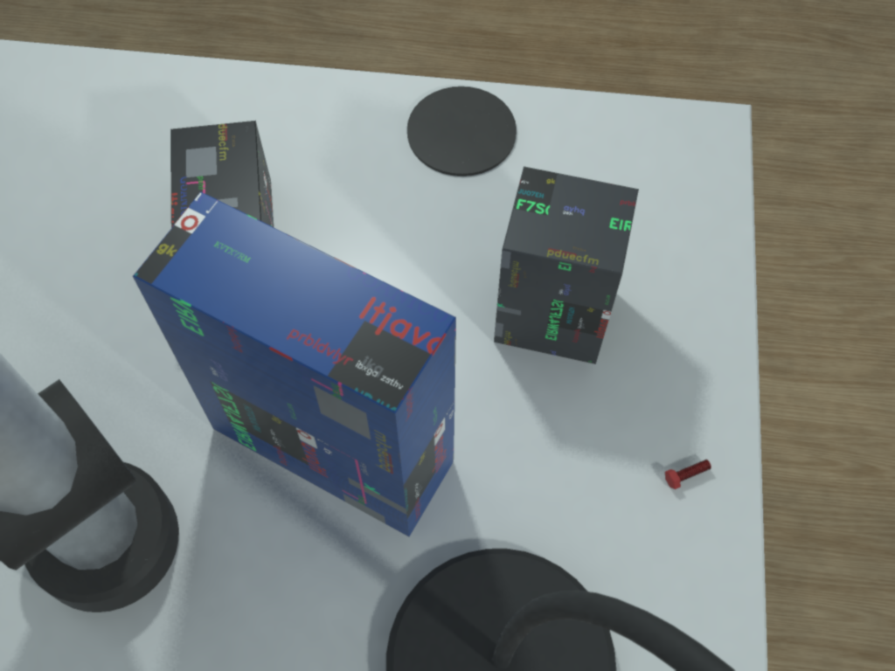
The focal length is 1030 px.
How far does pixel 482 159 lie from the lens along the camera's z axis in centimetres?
84.3

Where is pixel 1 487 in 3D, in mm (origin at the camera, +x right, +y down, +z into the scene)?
(-209, 71, 484)

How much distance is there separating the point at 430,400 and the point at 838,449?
3.704 feet

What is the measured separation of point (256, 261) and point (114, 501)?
0.186 metres

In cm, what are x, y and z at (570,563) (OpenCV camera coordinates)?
(8.2, 15.3, 69.4)

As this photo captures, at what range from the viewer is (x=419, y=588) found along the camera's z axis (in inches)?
26.35

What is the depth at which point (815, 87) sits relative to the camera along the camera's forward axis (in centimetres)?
184.0

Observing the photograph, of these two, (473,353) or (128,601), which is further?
(473,353)

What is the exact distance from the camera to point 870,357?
62.78 inches

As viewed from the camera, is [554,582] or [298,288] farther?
[554,582]

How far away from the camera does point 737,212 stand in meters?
0.824

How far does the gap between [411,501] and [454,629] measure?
0.283ft

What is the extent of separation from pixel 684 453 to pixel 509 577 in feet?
0.520

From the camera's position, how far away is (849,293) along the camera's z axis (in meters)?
1.647

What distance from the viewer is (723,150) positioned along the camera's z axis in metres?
0.852

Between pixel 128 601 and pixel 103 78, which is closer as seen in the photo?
pixel 128 601

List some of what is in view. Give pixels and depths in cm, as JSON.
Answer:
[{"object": "box", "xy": [562, 263], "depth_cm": 65.2}, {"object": "coaster", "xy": [461, 131], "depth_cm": 85.6}]

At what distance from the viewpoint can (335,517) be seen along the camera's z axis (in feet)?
2.325
